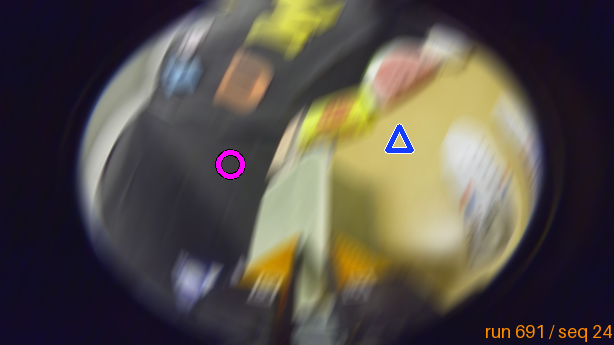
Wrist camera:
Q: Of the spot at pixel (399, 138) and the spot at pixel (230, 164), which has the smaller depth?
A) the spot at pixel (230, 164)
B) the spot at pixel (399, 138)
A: B)
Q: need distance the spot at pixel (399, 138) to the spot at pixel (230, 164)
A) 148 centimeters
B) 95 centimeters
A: B)
